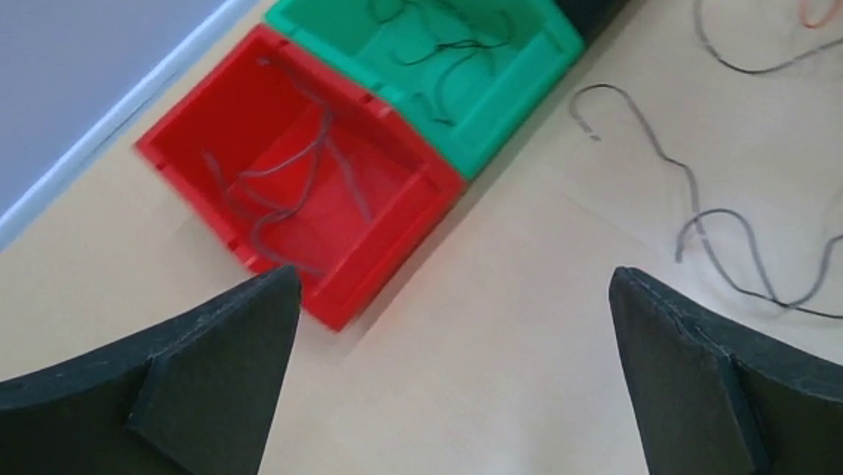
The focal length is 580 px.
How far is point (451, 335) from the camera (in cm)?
34.3
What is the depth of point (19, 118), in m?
0.48
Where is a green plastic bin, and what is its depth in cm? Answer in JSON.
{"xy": [431, 18], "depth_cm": 45.2}
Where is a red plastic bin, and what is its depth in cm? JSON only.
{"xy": [254, 117], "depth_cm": 41.6}
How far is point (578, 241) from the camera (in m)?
0.35
